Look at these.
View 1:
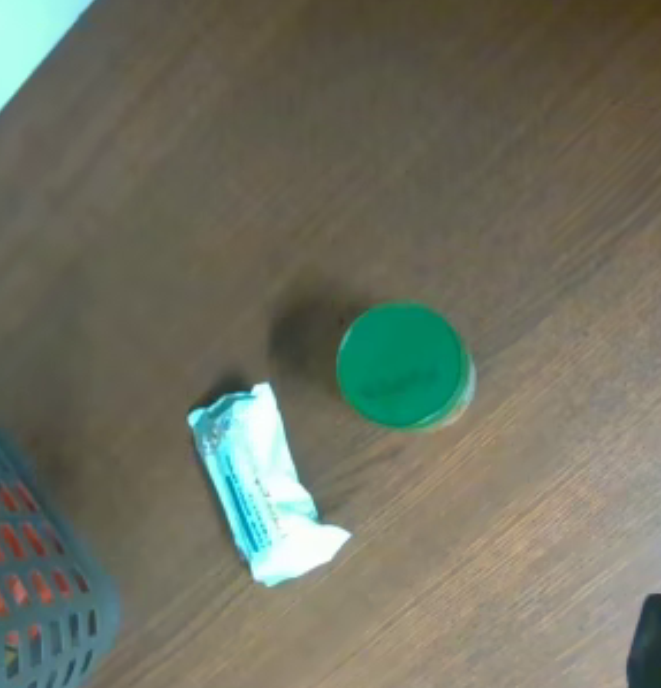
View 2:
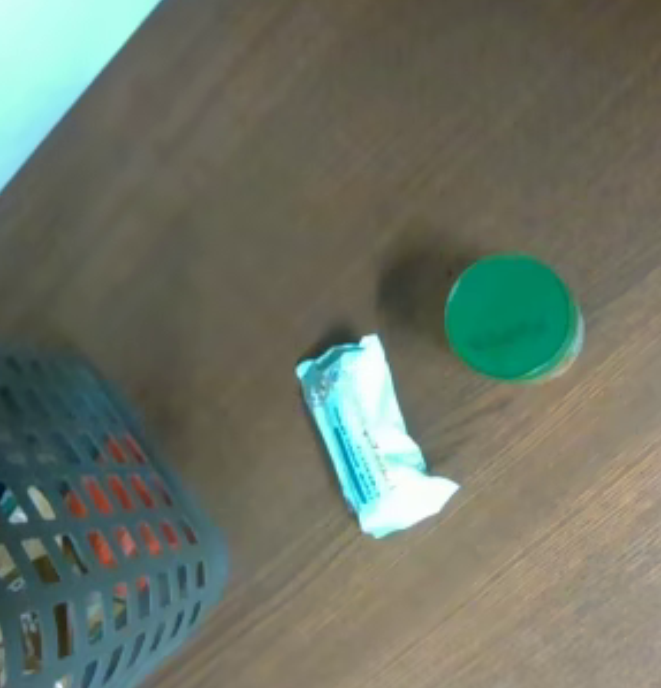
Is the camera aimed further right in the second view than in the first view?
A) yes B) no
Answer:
B) no
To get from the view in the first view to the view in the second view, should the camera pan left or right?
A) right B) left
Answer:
B) left
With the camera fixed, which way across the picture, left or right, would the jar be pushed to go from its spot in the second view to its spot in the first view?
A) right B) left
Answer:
B) left
